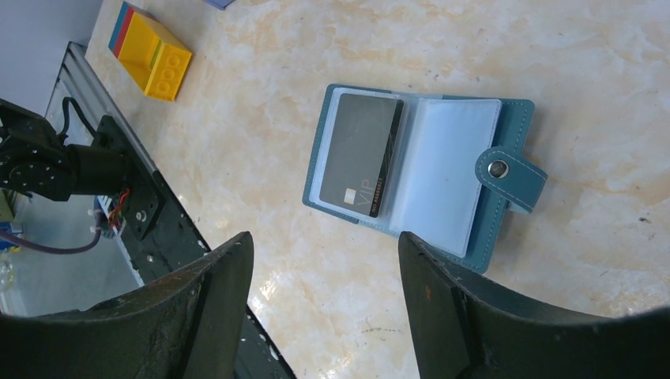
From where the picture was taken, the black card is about 25 cm away.
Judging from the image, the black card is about 9 cm long.
